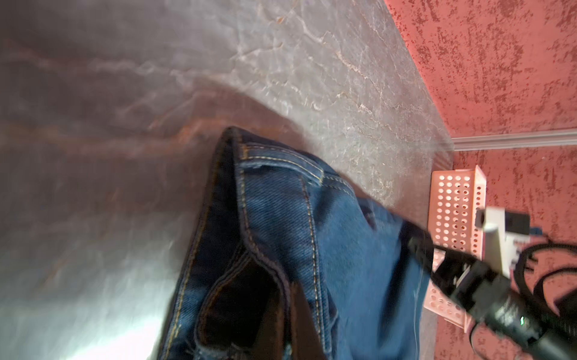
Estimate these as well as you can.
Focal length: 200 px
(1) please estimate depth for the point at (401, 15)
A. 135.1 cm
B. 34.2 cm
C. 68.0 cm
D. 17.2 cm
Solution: B
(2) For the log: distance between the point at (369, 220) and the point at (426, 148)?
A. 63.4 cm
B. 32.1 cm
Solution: B
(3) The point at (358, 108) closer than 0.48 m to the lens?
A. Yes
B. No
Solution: A
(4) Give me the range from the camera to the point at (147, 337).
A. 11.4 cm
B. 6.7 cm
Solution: A
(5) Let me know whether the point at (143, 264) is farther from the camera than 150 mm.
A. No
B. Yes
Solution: A
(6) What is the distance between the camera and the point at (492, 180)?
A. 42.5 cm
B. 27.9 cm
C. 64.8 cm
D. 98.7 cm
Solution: C
